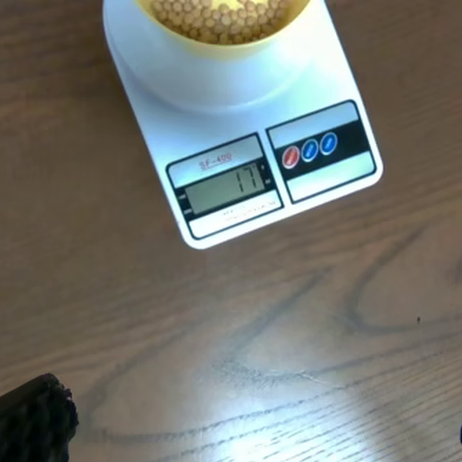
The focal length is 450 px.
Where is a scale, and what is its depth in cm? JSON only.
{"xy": [252, 118], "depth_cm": 30.7}
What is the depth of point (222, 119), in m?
0.305
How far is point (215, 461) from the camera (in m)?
0.322
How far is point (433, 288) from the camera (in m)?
0.342
